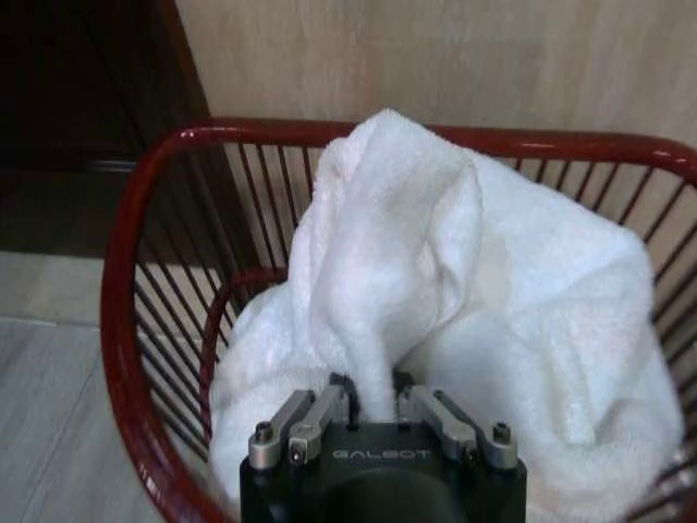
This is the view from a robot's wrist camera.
How far does the camera sit from point [552, 144]?
approx. 24.6cm
